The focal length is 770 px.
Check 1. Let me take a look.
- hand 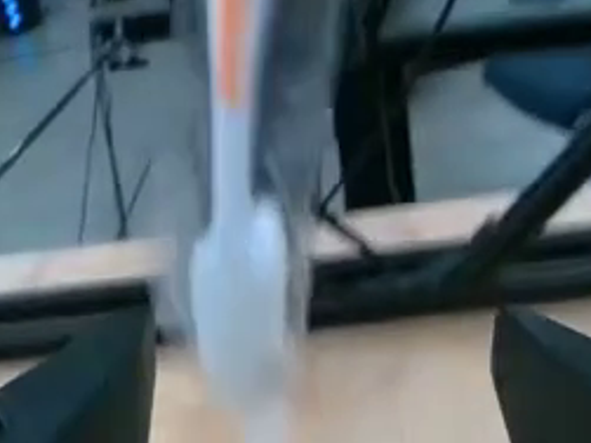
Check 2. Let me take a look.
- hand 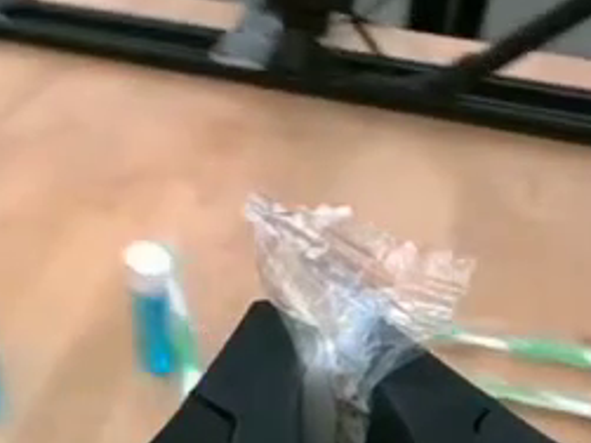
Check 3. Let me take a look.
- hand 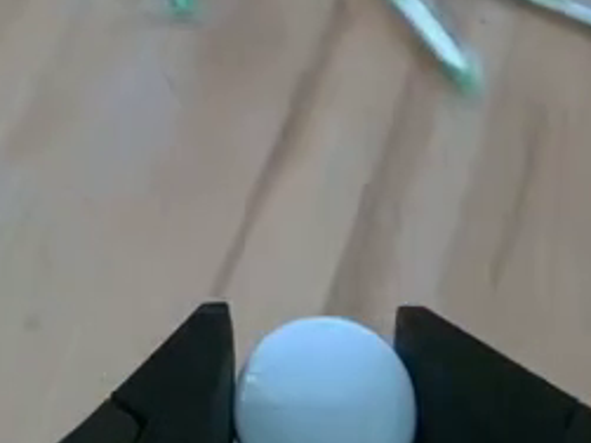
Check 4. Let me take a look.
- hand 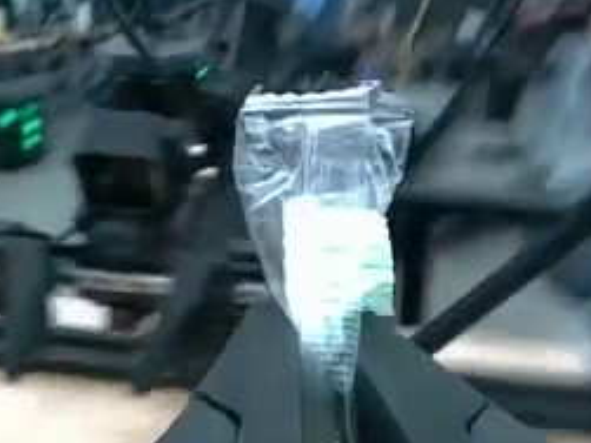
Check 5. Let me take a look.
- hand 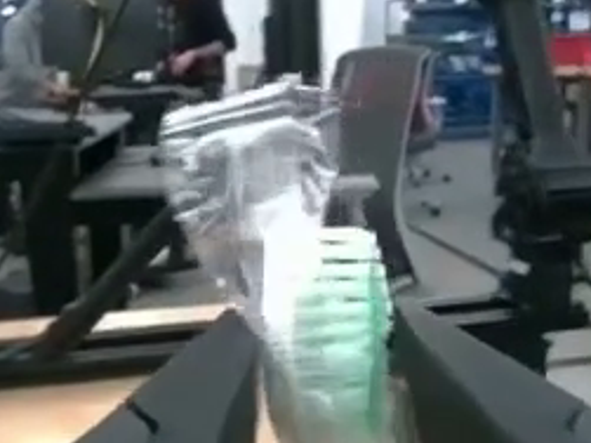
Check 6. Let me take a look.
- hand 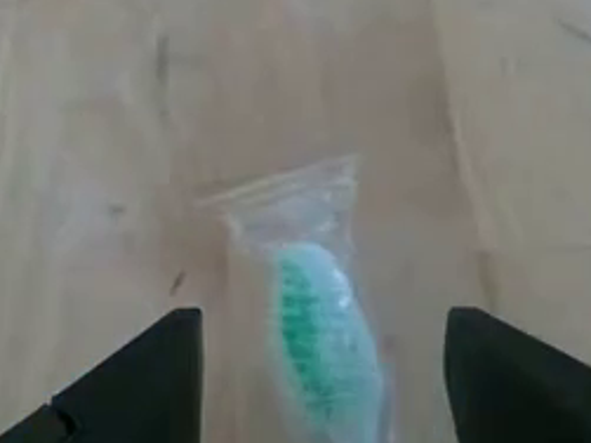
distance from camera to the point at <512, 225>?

Roughly 14.7 cm.

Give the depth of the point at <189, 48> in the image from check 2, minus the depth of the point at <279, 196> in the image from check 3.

43.6 cm.

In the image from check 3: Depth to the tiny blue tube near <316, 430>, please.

Roughly 9.2 cm.

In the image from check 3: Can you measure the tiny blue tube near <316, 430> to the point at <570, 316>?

Roughly 29.7 cm.

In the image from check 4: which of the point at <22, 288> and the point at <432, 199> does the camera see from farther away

The point at <432, 199>.

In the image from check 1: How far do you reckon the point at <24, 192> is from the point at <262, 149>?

Roughly 329.4 cm.

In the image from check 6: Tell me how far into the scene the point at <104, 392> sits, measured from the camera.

Roughly 7.8 cm.

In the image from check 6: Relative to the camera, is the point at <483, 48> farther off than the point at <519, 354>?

Yes.

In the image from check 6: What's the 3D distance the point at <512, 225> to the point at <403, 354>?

Roughly 3.4 cm.

